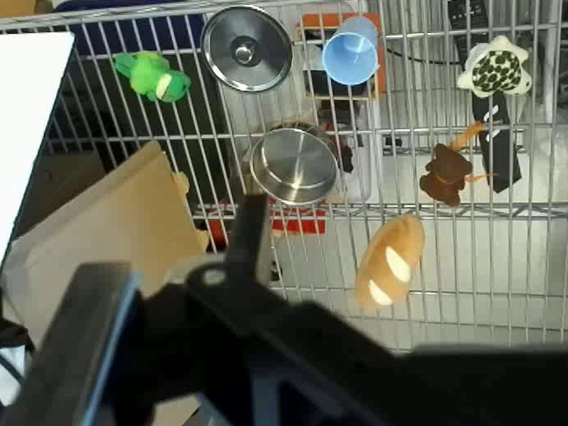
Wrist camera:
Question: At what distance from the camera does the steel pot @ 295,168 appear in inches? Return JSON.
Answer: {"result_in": 25.4}

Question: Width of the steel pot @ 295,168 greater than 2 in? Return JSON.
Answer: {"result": true}

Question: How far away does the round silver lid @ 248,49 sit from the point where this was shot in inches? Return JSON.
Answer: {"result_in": 23.4}

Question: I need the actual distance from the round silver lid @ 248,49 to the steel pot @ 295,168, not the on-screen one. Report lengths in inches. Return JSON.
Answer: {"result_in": 5.4}

